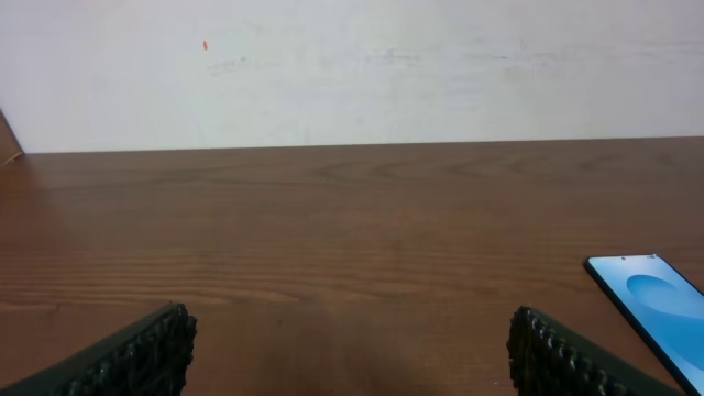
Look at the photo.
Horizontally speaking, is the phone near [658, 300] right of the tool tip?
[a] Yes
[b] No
a
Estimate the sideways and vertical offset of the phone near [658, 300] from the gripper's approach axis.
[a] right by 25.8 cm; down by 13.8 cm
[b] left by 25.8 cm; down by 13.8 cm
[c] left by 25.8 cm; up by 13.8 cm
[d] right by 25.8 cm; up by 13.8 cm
a
